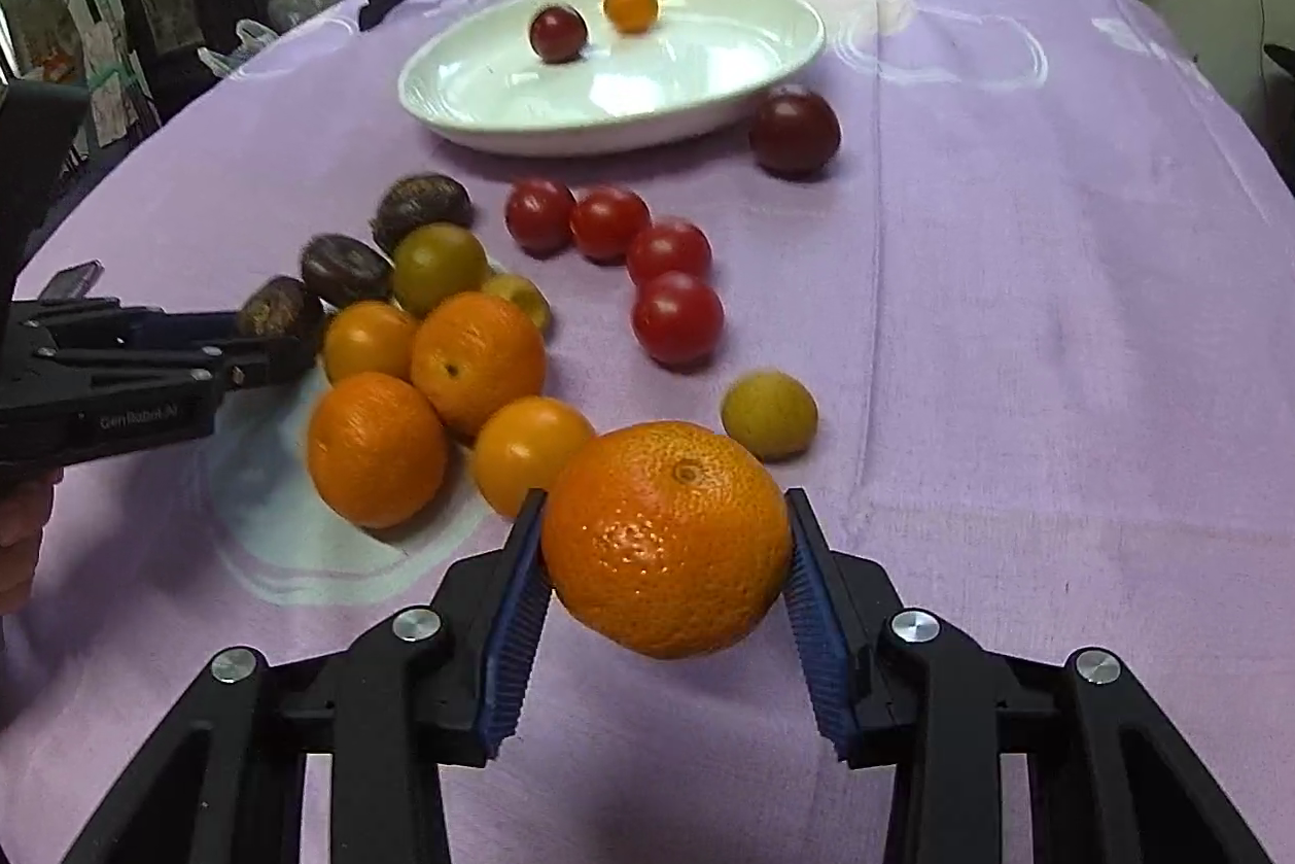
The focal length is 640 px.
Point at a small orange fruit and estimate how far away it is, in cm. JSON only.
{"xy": [667, 528], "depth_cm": 9.4}
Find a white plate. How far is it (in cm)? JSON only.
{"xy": [719, 40], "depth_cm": 38.0}
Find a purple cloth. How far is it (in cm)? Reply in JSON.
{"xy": [1079, 343], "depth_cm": 19.3}
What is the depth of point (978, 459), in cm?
17.3
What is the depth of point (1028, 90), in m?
0.313
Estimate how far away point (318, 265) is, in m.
0.233
